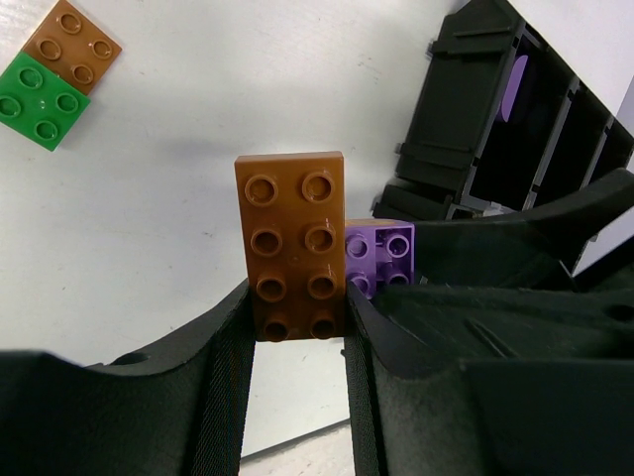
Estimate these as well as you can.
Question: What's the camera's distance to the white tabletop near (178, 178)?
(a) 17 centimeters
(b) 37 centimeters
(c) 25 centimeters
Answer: (c)

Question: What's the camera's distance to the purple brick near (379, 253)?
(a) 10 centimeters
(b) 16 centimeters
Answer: (b)

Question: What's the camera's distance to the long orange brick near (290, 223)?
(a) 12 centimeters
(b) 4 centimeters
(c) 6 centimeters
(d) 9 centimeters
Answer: (a)

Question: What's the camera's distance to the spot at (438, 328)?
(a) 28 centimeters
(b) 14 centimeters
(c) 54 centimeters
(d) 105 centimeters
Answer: (b)

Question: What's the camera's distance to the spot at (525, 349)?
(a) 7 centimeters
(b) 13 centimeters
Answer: (b)

